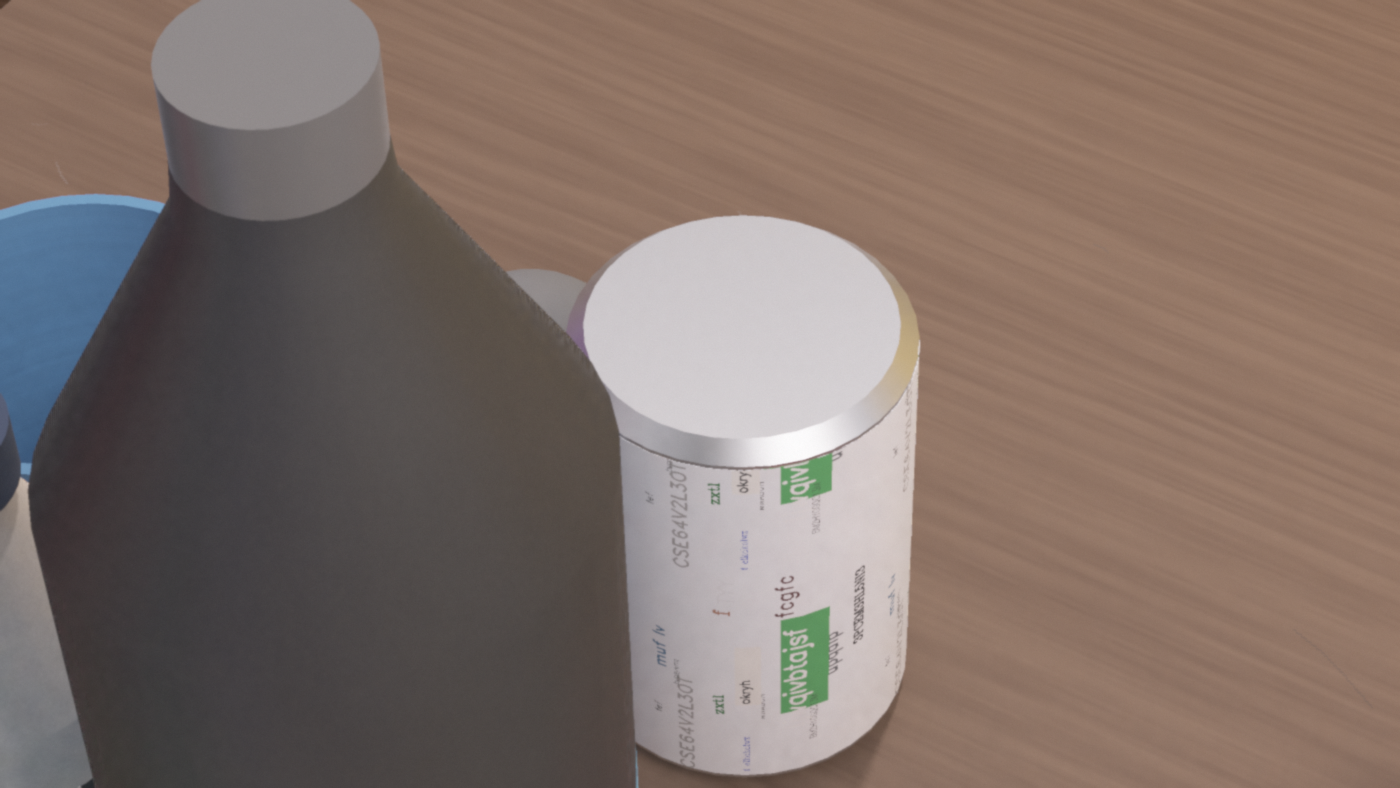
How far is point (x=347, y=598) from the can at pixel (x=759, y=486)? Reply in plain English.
Close to 21.7 cm.
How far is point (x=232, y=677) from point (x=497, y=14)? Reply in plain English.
Close to 49.0 cm.
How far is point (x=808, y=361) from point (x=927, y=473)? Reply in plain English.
Close to 13.4 cm.
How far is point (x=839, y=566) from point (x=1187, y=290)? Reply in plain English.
Close to 19.2 cm.
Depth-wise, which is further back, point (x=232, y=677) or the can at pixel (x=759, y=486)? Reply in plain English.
The can at pixel (x=759, y=486) is farther.
